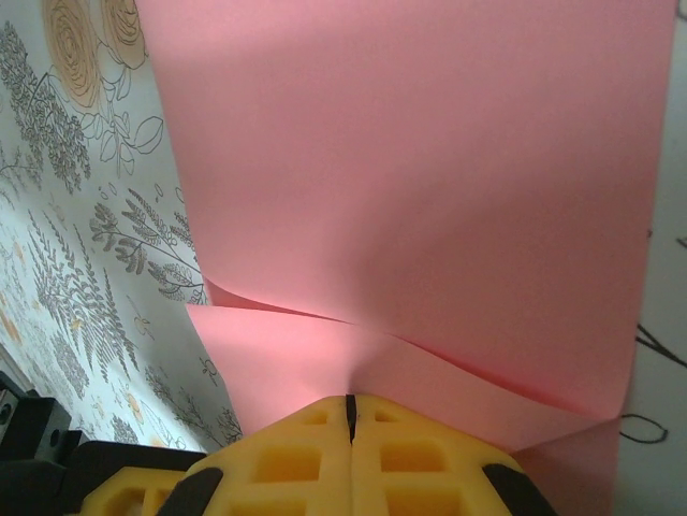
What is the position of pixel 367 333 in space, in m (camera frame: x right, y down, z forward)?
(0.004, 0.015, 0.085)

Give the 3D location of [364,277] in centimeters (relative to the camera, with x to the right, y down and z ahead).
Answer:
(0.3, 0.4, 8.1)

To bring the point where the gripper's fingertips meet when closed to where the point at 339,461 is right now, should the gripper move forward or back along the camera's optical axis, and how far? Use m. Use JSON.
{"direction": "back", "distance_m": 0.029}

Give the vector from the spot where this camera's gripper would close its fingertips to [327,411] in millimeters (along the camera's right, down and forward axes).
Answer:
(-5, -6, -11)

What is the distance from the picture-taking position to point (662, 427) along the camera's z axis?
5.4 centimetres

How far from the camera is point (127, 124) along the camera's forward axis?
12.4 centimetres

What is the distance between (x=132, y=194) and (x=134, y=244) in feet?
0.068

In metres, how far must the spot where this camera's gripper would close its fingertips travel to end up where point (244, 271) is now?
0.044

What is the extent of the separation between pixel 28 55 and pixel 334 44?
156 mm

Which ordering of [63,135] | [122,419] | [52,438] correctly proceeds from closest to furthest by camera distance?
[52,438] < [63,135] < [122,419]

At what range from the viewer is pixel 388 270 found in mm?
77

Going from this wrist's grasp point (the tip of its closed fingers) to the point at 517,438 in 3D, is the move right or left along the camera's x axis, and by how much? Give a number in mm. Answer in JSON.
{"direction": "right", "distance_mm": 27}

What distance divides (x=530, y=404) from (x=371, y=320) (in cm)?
3.2

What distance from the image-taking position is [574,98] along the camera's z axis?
0.049m

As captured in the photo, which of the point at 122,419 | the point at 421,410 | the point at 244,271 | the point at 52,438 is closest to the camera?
the point at 421,410

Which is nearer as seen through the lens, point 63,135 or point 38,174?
point 63,135

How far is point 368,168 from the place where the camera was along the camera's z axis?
7.3 cm

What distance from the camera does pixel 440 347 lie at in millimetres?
74

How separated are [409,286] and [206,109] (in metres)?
0.063

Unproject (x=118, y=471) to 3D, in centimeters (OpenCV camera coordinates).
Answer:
(-6.5, 6.1, 11.8)

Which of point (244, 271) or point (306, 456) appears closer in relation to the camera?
point (306, 456)

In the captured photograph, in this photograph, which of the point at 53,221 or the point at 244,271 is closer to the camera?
the point at 244,271

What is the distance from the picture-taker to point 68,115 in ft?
0.501

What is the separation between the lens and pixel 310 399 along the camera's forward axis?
0.104 m

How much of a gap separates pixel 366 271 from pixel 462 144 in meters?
0.030

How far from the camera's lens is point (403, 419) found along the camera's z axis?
0.254 feet

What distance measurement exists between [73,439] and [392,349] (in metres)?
0.142
